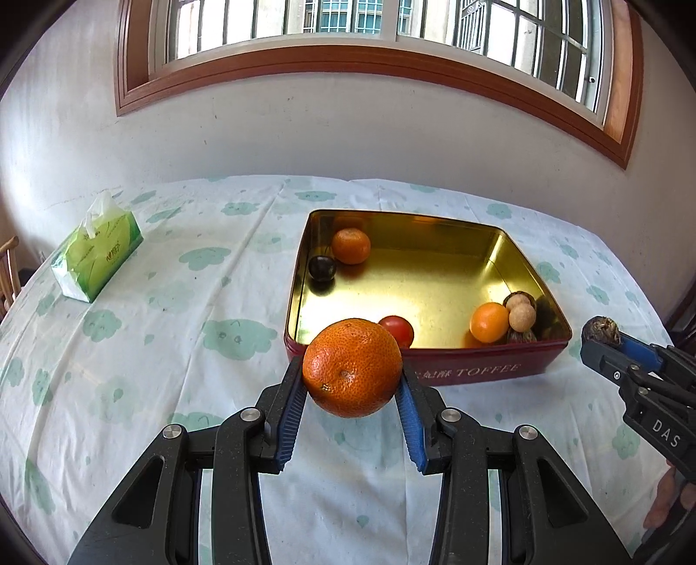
From this vantage point, how far off is the spot at (236, 248)? I need it in centimeters. Answer in JSON.
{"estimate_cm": 30.1}
Report the depth value at the spot at (250, 439). I need it in centimeters. Answer in JSON.
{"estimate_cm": 6.6}
what is distance of the spot at (363, 97) to the camera
I need it in centimeters. Answer in JSON.
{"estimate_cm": 46.1}
Is the spot at (535, 138) farther from the camera than the spot at (249, 389), or is it the other way around? Answer in JSON.
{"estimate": "spot at (535, 138)"}
Looking at this photo, what's the depth of the spot at (183, 399)? I need it in centimeters. Answer in JSON.
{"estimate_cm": 16.4}
How distant is the spot at (236, 248) from the spot at (535, 138)? I need it in centimeters. Answer in JSON.
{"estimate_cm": 69.9}
